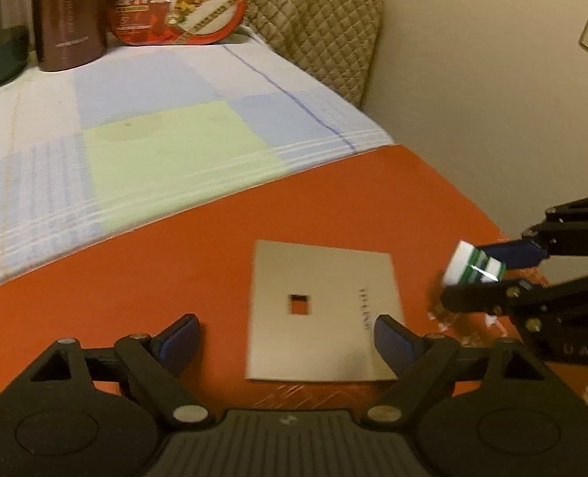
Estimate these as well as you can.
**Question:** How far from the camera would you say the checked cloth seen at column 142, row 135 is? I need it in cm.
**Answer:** ~25.4 cm

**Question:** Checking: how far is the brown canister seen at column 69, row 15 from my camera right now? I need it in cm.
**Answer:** ~26.9 cm

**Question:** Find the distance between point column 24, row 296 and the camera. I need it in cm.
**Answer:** ~14.3 cm

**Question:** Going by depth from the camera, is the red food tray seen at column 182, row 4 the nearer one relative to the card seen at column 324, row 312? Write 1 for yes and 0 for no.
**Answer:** 0

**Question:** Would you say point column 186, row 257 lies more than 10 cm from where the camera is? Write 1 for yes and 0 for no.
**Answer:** 1

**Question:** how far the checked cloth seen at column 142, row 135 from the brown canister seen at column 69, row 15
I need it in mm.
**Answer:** ~244 mm

